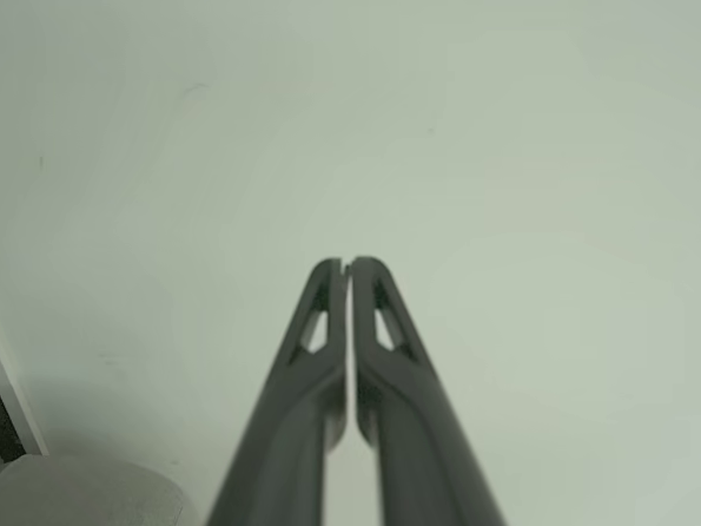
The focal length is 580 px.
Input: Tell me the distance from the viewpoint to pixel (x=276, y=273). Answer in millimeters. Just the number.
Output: 670
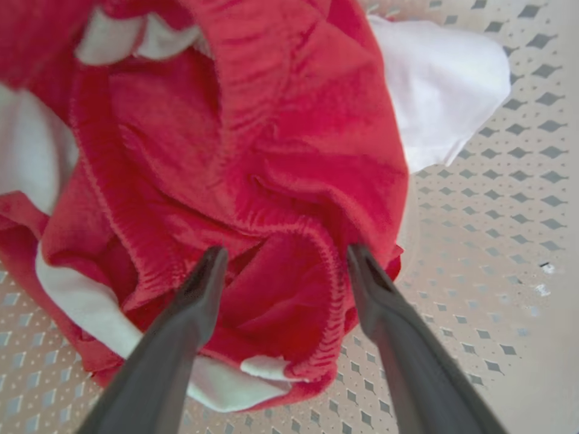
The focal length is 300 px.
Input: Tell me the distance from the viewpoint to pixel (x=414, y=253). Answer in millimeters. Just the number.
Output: 208
